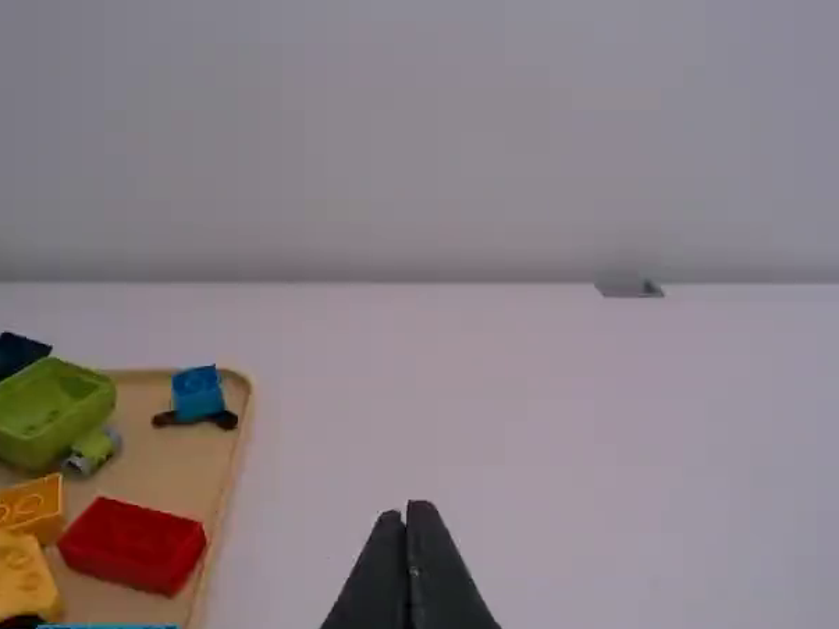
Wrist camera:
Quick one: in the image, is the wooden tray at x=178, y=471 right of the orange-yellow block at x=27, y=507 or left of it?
right
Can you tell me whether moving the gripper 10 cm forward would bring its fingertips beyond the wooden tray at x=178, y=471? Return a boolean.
false
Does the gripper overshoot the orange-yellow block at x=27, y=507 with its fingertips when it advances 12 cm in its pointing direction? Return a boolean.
false
